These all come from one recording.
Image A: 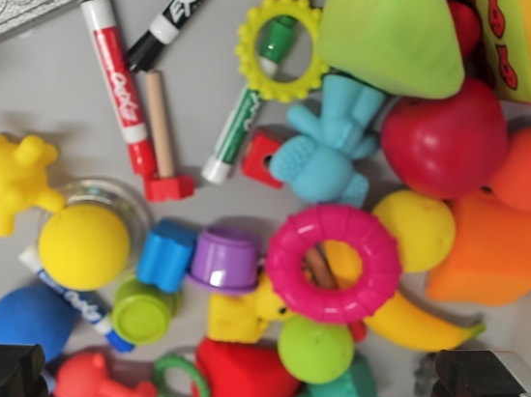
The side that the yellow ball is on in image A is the left.
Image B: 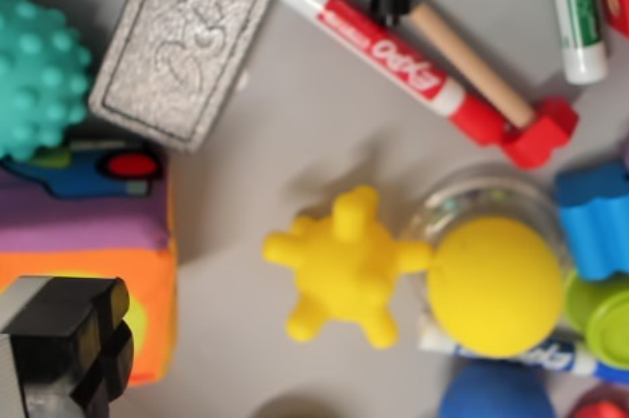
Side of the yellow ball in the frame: right.
